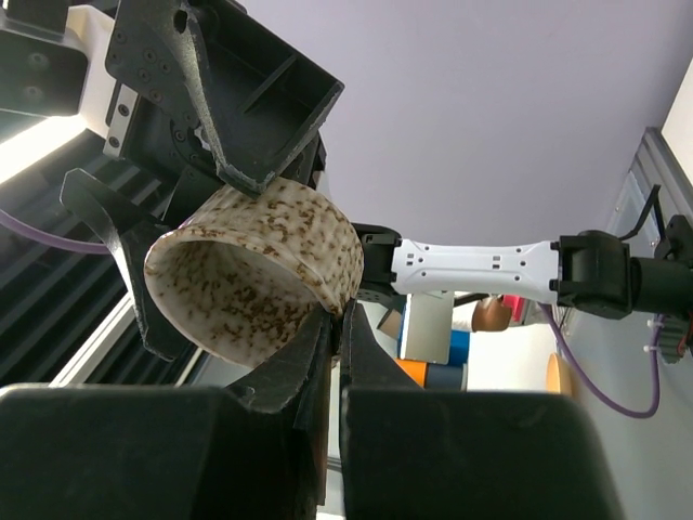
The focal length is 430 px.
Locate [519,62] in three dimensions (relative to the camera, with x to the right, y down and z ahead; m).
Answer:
(0.243, -0.288, 0.624)

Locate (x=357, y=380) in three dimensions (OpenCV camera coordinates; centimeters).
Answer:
(0.1, 2.3, 7.9)

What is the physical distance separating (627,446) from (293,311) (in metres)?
0.630

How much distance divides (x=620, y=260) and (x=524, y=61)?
33.9 centimetres

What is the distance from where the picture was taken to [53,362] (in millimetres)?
2321

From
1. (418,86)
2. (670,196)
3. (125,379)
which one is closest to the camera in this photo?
(670,196)

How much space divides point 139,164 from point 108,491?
239 millimetres

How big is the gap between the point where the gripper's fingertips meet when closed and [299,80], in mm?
99

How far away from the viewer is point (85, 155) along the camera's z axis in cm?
233.6

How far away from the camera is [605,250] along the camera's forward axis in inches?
17.88

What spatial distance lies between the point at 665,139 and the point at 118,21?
0.680 m

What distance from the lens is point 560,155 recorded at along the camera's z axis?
0.703 metres

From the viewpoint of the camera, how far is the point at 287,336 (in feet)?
0.554

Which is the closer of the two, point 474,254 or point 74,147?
point 474,254

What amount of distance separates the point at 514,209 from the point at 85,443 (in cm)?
83.6

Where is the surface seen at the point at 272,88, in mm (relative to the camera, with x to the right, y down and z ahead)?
(-32, -66, 166)

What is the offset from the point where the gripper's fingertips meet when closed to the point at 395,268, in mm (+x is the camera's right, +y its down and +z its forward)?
(57, -5, 389)

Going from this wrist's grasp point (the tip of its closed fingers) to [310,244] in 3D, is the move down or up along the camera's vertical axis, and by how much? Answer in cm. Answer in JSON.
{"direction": "up", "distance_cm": 2.2}

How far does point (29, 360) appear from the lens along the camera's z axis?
7.292 ft

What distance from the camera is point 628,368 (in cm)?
61.9

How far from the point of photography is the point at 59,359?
92.50 inches

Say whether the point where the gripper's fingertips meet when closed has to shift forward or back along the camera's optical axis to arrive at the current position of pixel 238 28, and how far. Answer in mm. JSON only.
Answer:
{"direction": "forward", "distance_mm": 24}

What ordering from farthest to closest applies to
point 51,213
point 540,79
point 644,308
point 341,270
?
point 51,213 → point 540,79 → point 644,308 → point 341,270

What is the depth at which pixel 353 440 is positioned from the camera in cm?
3.1

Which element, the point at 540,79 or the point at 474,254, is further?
the point at 540,79

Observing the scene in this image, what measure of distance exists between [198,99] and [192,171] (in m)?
0.084

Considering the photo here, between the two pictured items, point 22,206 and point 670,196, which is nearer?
point 670,196
